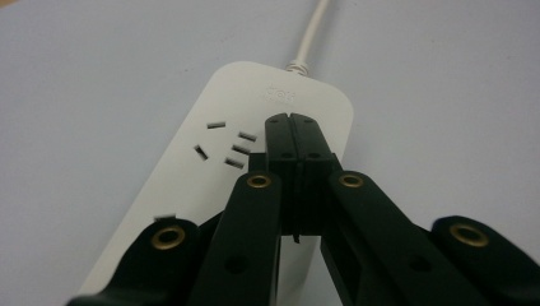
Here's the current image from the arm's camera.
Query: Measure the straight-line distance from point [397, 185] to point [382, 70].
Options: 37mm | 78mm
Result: 78mm
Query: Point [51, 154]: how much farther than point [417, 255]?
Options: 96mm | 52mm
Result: 96mm
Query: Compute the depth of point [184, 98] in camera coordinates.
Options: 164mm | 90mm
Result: 164mm
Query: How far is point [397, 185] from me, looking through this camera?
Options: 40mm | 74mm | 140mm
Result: 140mm
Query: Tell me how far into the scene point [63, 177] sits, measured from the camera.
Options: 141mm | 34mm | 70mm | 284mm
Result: 141mm
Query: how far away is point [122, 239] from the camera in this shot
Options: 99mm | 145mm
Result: 99mm
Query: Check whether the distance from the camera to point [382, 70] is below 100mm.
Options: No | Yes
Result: No
